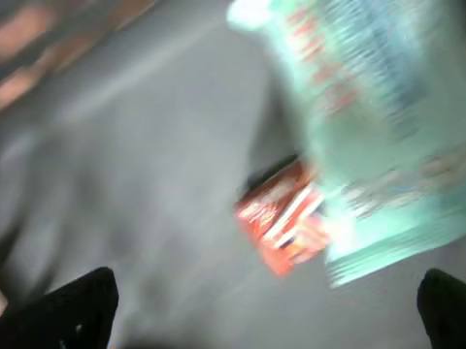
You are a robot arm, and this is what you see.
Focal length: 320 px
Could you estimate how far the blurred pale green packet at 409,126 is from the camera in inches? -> 4.6
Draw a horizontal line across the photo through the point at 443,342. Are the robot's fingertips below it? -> no
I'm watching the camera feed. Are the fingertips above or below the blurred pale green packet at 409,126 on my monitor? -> below
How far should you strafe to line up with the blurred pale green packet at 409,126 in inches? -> 2.1 right
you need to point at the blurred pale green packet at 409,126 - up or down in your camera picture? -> up
